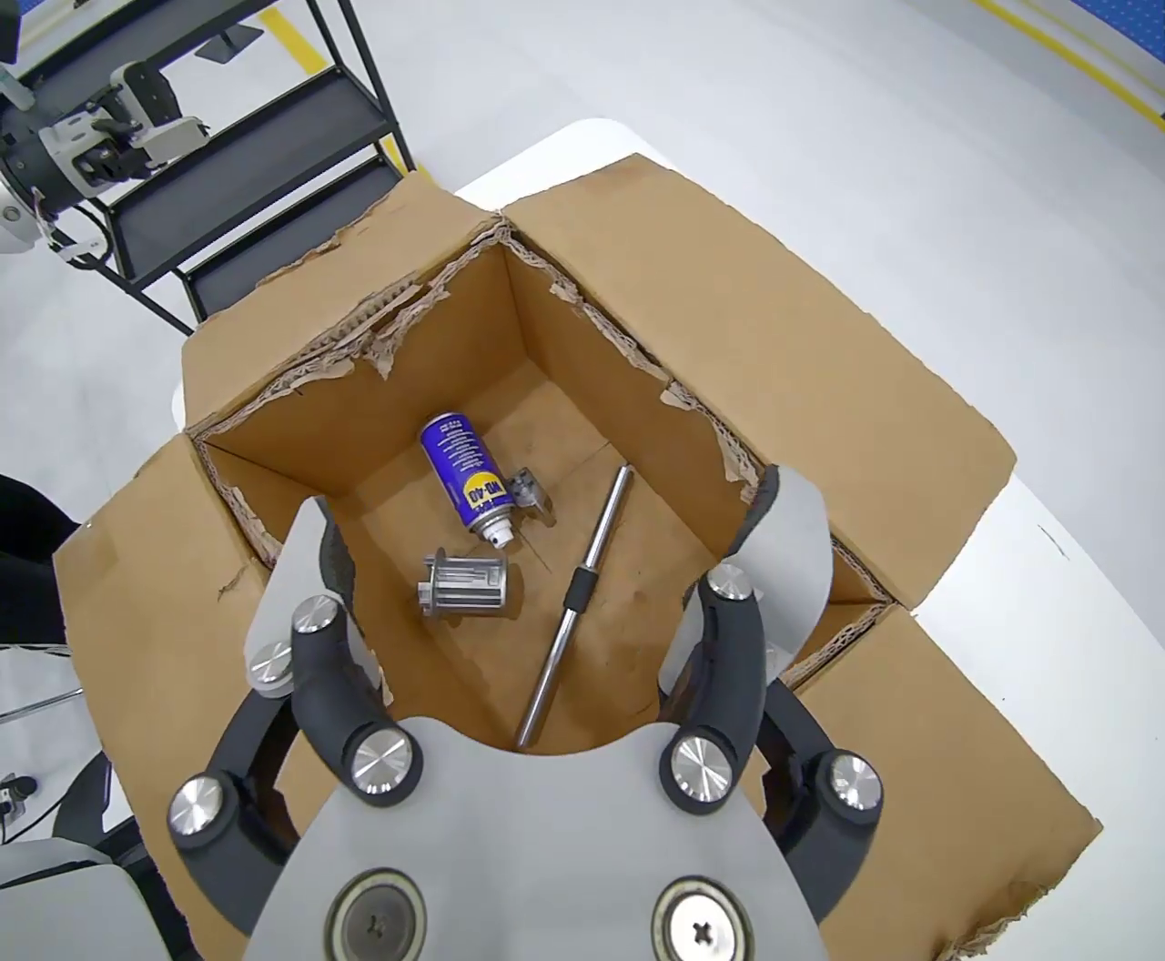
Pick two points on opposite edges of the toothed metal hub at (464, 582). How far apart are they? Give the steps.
Real span ≈ 4.1 cm
Opposite edges: (464, 557), (464, 613)
Span in pixels = 613 - 557 = 56 px
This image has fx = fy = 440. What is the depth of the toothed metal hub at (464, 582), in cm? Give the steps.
Distance = focal length * real span / span in pixels = 440 * 4.1 / 56 = 32.2 cm
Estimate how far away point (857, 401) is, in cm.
22.0
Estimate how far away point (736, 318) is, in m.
0.241
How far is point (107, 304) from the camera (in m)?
1.436
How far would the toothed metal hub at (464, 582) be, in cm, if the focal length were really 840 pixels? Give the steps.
Distance = focal length * real span / span in pixels = 840 * 4.1 / 56 = 61.5 cm
